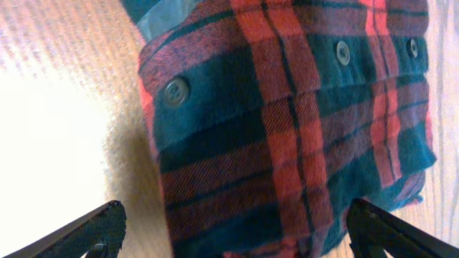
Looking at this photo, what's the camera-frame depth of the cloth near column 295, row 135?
103 mm
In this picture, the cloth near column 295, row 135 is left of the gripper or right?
right
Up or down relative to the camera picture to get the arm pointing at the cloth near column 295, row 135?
up
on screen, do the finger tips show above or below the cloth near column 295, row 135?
below
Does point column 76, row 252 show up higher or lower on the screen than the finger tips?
lower
